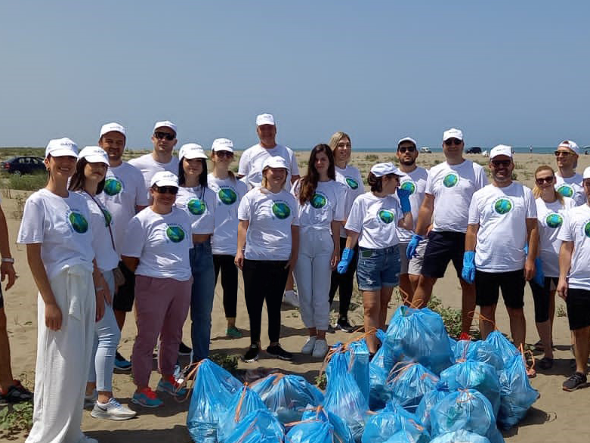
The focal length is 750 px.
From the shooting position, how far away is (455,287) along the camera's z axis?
38.7 feet

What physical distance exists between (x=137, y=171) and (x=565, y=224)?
3.87m

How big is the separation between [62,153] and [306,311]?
3.31m

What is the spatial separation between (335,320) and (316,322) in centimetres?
167

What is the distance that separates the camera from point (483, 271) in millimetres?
6901

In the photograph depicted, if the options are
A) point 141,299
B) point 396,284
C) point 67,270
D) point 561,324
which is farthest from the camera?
point 561,324

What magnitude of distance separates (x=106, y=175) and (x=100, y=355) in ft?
4.89

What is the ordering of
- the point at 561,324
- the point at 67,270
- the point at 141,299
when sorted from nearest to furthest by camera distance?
the point at 67,270
the point at 141,299
the point at 561,324

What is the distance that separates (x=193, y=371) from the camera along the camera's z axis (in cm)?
694

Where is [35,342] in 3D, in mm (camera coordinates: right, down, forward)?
(-2816, 1328, 8643)

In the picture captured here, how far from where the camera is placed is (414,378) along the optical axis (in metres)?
5.43

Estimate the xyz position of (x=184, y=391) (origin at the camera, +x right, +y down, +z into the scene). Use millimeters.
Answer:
(-925, 1459, 6554)

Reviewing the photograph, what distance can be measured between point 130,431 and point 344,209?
3.17 m

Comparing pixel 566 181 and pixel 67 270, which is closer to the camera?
pixel 67 270

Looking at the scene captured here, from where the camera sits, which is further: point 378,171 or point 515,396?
point 378,171

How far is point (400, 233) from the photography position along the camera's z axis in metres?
7.29

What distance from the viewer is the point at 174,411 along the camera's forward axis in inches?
247

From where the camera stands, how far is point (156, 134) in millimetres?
7446

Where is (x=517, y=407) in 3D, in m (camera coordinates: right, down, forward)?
(1.74, 1.46, 5.67)

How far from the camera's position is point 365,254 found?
7228 mm

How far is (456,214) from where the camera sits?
24.5 ft

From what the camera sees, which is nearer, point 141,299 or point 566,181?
point 141,299

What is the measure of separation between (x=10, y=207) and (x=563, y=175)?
14296mm
